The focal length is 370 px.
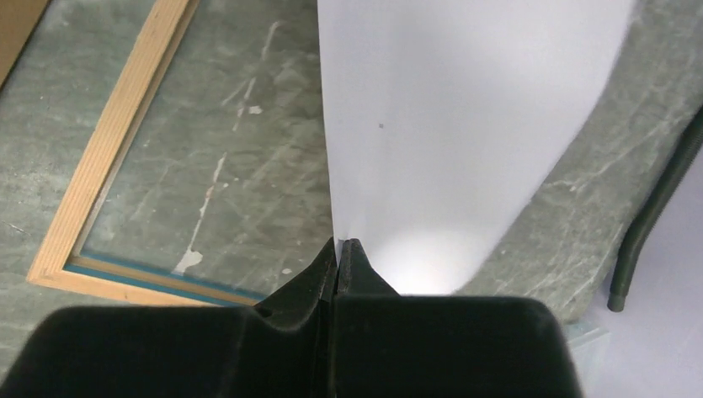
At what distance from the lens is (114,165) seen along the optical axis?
24.1 centimetres

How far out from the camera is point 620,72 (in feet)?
1.345

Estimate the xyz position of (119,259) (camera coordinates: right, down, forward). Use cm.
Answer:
(-16.8, 4.4, 26.5)

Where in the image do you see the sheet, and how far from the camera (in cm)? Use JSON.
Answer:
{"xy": [466, 124], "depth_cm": 32.1}

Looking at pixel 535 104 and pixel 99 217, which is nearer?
pixel 99 217

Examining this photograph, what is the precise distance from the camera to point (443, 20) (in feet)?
0.903

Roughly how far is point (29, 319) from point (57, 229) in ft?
0.276

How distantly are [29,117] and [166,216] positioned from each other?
9.7 centimetres

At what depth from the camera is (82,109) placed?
0.740 feet

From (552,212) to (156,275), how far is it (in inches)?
17.28

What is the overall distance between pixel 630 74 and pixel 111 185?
53.6 centimetres

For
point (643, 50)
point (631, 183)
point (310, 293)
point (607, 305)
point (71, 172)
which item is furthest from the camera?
point (607, 305)

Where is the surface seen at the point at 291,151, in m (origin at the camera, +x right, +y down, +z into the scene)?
(-0.047, -0.038, 0.288)

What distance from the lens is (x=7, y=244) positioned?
0.773ft

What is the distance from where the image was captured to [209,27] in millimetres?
236

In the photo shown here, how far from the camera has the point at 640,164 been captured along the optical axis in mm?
494

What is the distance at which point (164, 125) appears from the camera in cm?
24.7

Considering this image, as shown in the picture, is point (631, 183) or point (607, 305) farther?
point (607, 305)
